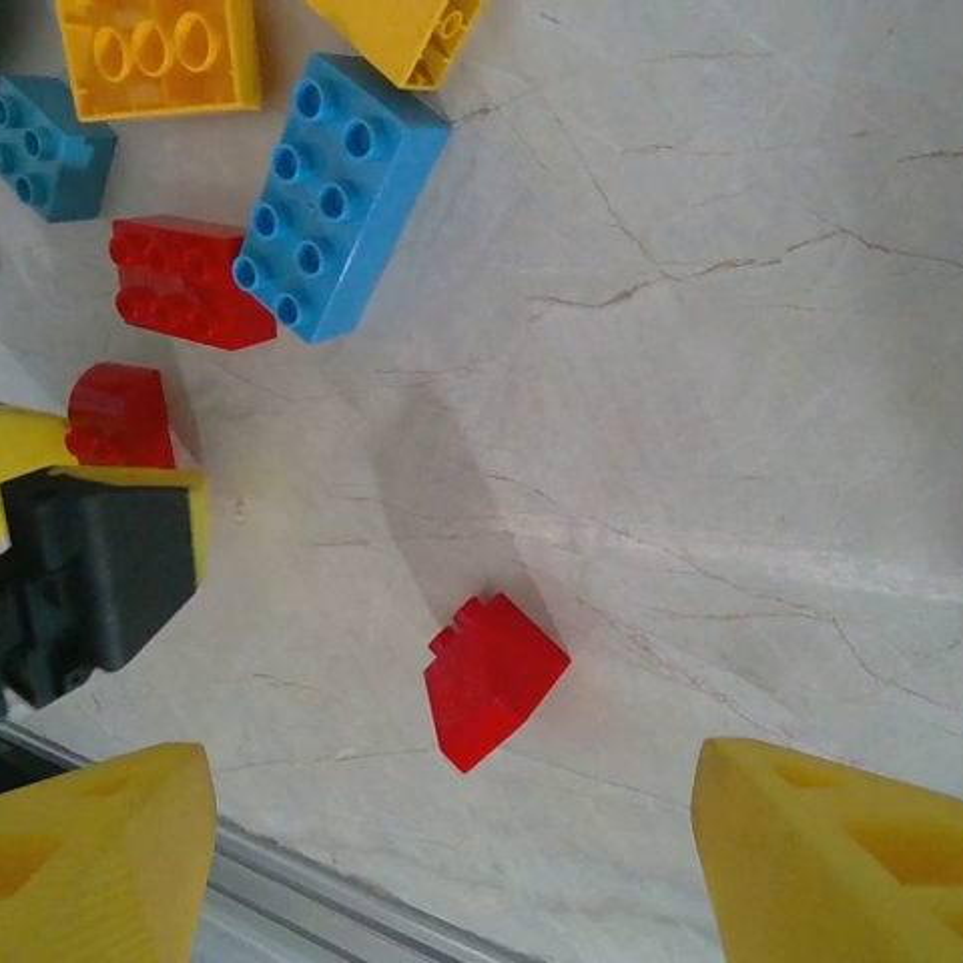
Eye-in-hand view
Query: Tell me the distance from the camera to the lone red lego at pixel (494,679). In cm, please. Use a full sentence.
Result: The range from the camera to the lone red lego at pixel (494,679) is 20.8 cm.
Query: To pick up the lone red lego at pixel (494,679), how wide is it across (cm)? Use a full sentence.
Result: To grasp the lone red lego at pixel (494,679), the gripper must open about 4.0 cm.
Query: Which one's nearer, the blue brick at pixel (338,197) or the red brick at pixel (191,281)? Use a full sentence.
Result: Checking the blue brick at pixel (338,197) against the red brick at pixel (191,281), the one with less depth is the blue brick.
